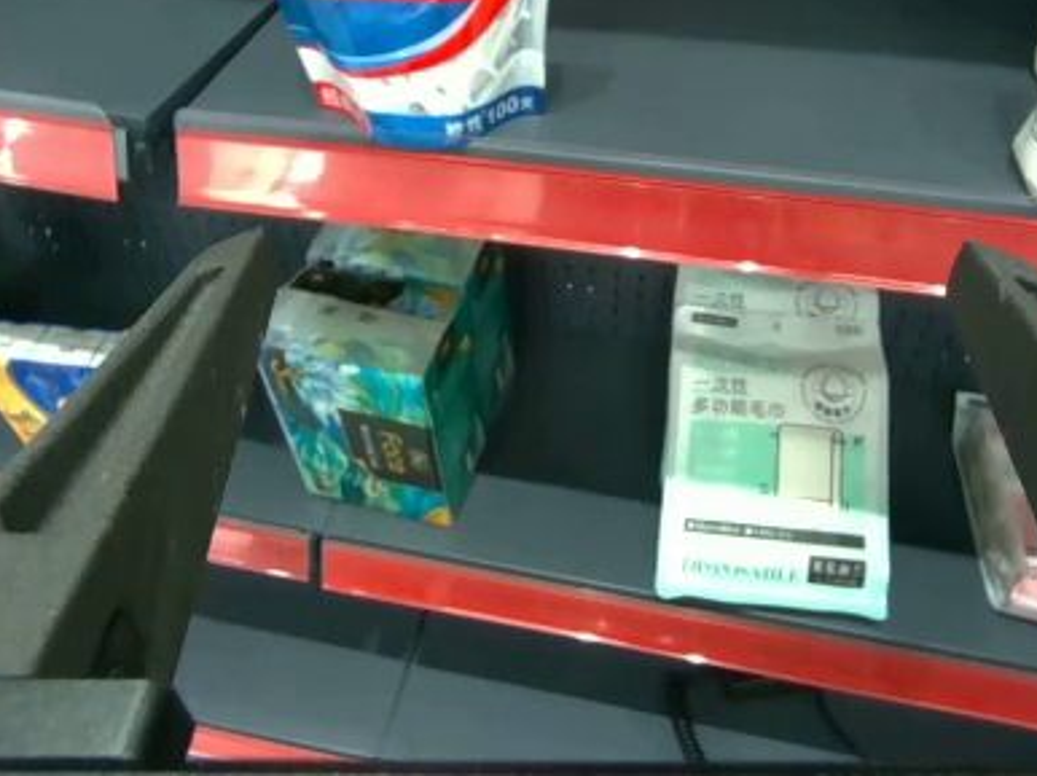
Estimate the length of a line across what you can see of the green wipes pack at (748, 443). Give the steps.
Real size ≈ 16.1 cm
Opposite edges: (668, 438), (885, 452)
Size in the image = √((885 - 668)² + (452 - 438)²) = 217 px
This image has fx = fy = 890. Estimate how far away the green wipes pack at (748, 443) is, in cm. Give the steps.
Depth = focal length · real size / size in the image = 890 · 16.1 / 217 = 66.0 cm
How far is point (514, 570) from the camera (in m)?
0.66
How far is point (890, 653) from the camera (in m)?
0.63
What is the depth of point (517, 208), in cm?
41.2
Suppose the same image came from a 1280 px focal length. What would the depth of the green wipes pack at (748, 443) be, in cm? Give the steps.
Depth = focal length · real size / size in the image = 1280 · 16.1 / 217 = 95.0 cm
